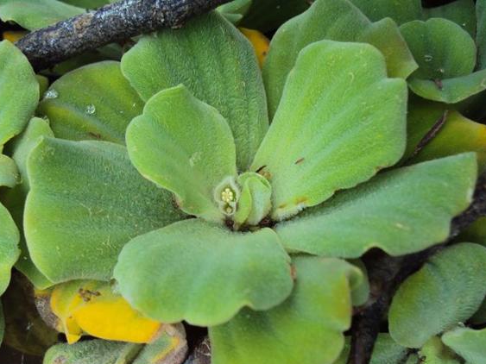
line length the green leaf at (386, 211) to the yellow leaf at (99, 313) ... 10 centimetres.
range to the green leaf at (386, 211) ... 25 centimetres.
